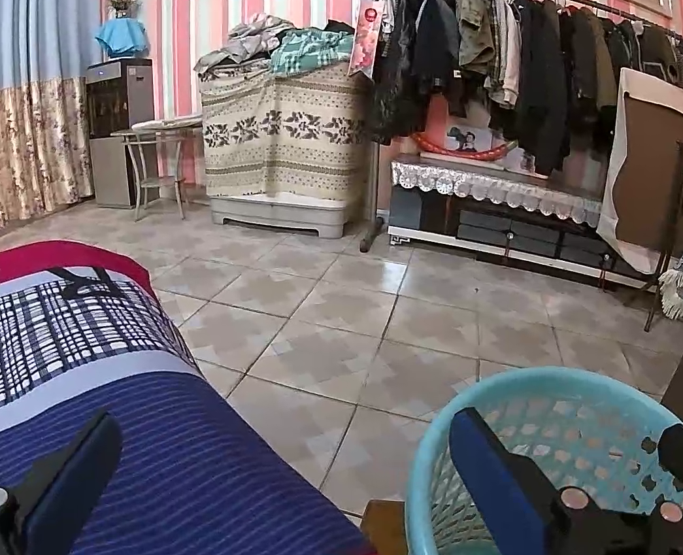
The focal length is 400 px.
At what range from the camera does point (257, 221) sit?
1.990m

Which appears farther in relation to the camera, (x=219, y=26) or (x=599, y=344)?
(x=219, y=26)

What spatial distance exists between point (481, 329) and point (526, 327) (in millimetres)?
192

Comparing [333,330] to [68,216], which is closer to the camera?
[333,330]

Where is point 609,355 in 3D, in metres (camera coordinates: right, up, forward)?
(0.971, -0.253, 1.194)

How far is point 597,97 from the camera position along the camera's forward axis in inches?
50.77

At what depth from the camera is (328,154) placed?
178.3 centimetres

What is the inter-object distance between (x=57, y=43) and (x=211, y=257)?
6.507 feet

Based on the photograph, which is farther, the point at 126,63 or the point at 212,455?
the point at 126,63

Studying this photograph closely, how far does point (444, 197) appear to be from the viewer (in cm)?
180.8

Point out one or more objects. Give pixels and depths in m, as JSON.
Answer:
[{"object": "basket", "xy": [545, 376], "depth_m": 0.273}, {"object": "clothes rack", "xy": [512, 43], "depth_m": 1.346}]

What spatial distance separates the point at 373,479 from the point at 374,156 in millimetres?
1527

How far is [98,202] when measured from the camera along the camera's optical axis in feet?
7.977

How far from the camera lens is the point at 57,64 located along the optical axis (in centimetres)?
191.7

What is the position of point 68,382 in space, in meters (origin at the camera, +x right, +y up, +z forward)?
(-0.171, -0.065, 0.206)

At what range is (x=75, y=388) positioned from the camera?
0.203 metres

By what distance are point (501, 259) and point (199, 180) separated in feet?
5.851

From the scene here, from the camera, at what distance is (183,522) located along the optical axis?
0.487 feet
